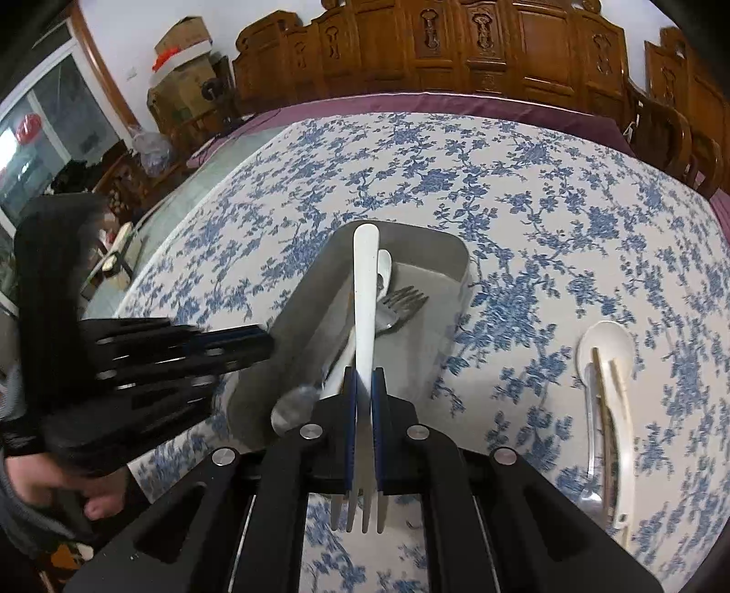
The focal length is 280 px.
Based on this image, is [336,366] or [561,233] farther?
[561,233]

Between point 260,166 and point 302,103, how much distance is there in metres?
1.044

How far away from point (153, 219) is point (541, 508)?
2.903 feet

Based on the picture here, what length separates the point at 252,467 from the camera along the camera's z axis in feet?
0.225

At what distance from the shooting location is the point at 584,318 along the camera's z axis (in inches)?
7.69

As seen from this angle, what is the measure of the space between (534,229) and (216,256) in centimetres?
42.6

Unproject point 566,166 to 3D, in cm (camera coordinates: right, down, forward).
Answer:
(31.1, -21.7, 30.6)

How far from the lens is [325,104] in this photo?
1054 millimetres

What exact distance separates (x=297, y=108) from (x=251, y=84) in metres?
0.511

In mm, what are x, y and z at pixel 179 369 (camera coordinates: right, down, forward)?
(-87, 29, 109)

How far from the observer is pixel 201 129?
1248 mm

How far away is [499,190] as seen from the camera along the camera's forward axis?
11.98 inches

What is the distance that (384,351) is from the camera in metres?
0.230

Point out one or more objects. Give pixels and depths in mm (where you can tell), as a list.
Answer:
- purple undercloth [411,103]: 823 mm
- glazed door [41,137]
- table [570,237]: 241 mm

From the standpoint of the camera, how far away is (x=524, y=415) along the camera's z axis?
0.173 meters

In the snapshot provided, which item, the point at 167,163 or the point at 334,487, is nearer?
the point at 334,487

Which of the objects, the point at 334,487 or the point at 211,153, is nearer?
the point at 334,487

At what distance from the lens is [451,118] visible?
452 millimetres
